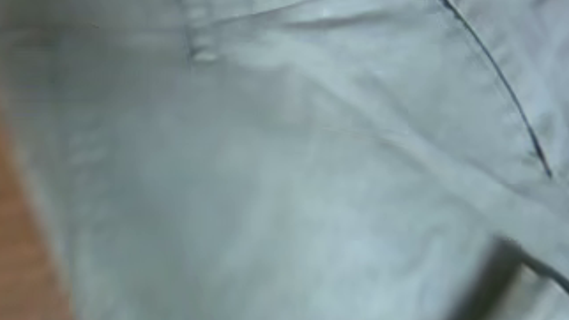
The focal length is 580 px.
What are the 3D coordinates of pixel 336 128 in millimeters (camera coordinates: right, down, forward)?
(23, -14, 277)

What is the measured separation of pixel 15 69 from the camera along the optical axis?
0.247m

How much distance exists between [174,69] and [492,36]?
0.152 meters

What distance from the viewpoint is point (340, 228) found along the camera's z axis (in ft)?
0.894

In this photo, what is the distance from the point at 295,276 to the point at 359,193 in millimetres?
49

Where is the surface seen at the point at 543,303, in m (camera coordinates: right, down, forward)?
(0.121, 0.069, 0.291)

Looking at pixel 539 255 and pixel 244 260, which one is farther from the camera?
pixel 539 255

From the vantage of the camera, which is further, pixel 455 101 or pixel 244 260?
pixel 455 101

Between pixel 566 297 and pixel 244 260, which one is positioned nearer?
pixel 244 260

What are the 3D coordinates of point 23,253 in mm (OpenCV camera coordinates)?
(-116, 41, 240)

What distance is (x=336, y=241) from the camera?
272 millimetres

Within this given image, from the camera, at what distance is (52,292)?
24.0 centimetres

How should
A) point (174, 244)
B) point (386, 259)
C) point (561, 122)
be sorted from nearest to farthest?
1. point (174, 244)
2. point (386, 259)
3. point (561, 122)

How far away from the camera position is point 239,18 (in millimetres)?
272

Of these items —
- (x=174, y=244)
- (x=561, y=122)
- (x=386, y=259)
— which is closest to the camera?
(x=174, y=244)

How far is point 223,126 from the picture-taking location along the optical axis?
0.265 m

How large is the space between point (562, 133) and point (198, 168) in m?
0.175

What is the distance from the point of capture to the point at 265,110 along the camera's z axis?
27.1 cm

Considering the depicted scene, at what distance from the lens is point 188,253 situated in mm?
256

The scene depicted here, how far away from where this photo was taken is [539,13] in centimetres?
30.4

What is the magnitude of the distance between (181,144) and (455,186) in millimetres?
130

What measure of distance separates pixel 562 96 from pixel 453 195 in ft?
0.237

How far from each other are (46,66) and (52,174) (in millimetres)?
49
